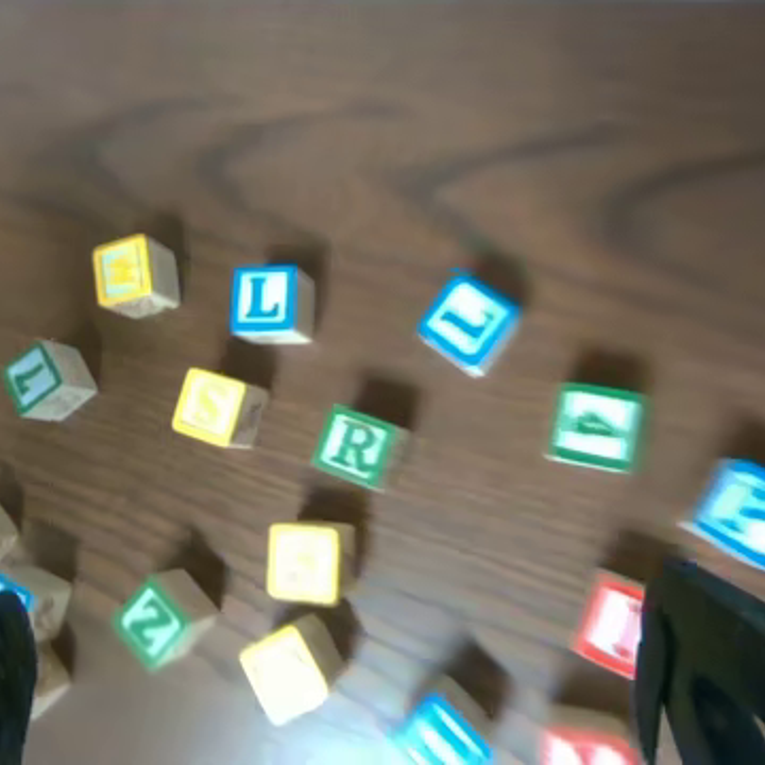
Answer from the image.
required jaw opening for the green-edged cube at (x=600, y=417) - 30 mm
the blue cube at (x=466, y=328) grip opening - 33 mm
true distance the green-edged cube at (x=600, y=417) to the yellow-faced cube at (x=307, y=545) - 128 mm
